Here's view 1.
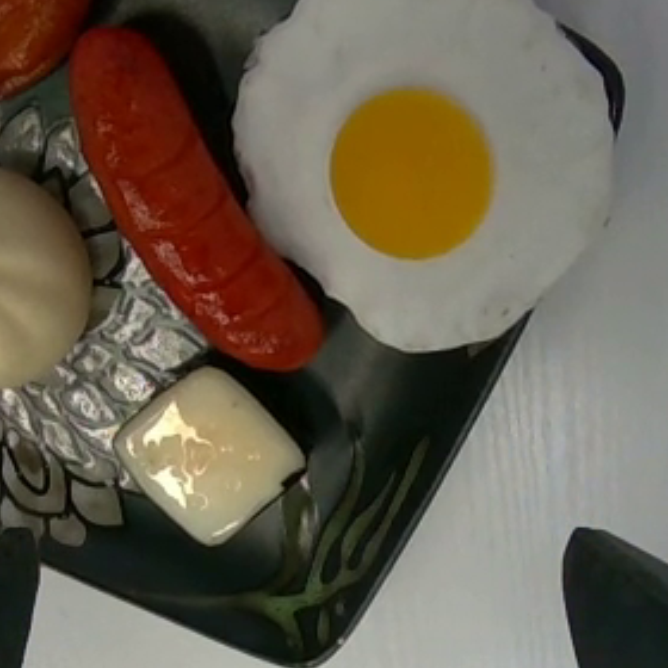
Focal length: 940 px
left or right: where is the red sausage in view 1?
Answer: left
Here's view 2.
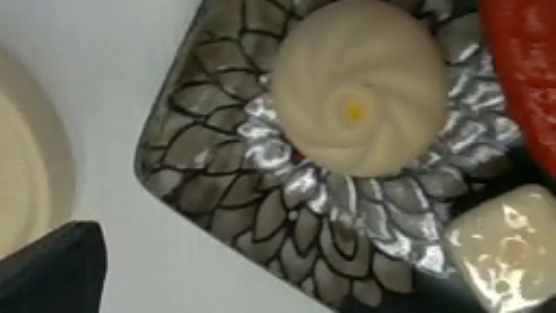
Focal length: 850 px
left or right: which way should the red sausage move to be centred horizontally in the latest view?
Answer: left
